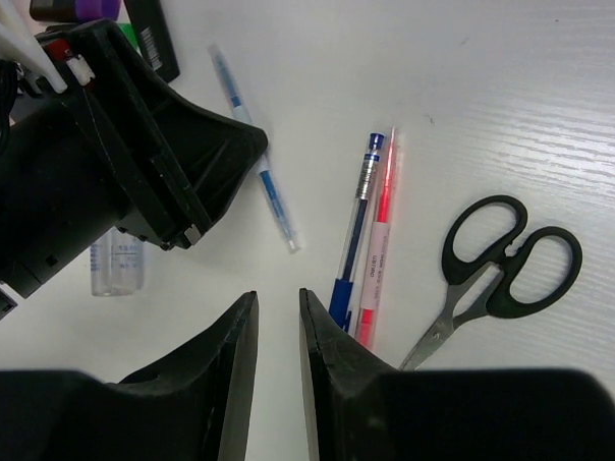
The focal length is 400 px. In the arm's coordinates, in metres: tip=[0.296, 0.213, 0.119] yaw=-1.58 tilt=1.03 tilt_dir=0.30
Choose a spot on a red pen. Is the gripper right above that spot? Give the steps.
Red pen: pixel (373, 282)
Spot straight below the gripper: (357, 291)
Gap right in the image ≈ 0.011 m
Gap up in the image ≈ 0.005 m
Image right, in the arm's axes = (cos(yaw), sin(yaw)) = (cos(-1.58), sin(-1.58)) = (-0.009, -1.000)
Image up, in the arm's axes = (-sin(yaw), cos(yaw)) = (1.000, -0.009)
Move = gap right × image right + gap up × image up = 0.011 × (-0.009, -1.000) + 0.005 × (1.000, -0.009) = (0.005, -0.011) m
Target = tip + move = (0.296, 0.213) + (0.005, -0.011) = (0.301, 0.202) m
Distance to move = √(0.005² + (-0.011)²) = 0.012 m
Lined up (within 0.02 m)? 0.012 < 0.02, so yes
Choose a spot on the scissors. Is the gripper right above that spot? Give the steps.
Scissors: pixel (495, 302)
Spot straight below the gripper: (357, 291)
Gap right in the image ≈ 0.071 m
Gap up in the image ≈ -0.005 m
Image right, in the arm's axes = (cos(yaw), sin(yaw)) = (cos(-1.58), sin(-1.58)) = (-0.009, -1.000)
Image up, in the arm's axes = (-sin(yaw), cos(yaw)) = (1.000, -0.009)
Move = gap right × image right + gap up × image up = 0.071 × (-0.009, -1.000) + (-0.005) × (1.000, -0.009) = (-0.006, -0.071) m
Target = tip + move = (0.296, 0.213) + (-0.006, -0.071) = (0.290, 0.142) m
Distance to move = √((-0.006)² + (-0.071)²) = 0.071 m
Lined up (within 0.02 m)? 0.071 ≥ 0.02, so no
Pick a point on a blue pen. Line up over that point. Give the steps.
Blue pen: pixel (239, 112)
Spot straight below the gripper: (357, 291)
Gap right in the image ≈ -0.074 m
Gap up in the image ≈ 0.118 m
Image right, in the arm's axes = (cos(yaw), sin(yaw)) = (cos(-1.58), sin(-1.58)) = (-0.009, -1.000)
Image up, in the arm's axes = (-sin(yaw), cos(yaw)) = (1.000, -0.009)
Move = gap right × image right + gap up × image up = -0.074 × (-0.009, -1.000) + 0.118 × (1.000, -0.009) = (0.119, 0.073) m
Target = tip + move = (0.296, 0.213) + (0.119, 0.073) = (0.415, 0.286) m
Distance to move = √(0.119² + 0.073²) = 0.140 m
Lined up before moving (within 0.02 m)? 0.140 ≥ 0.02, so no
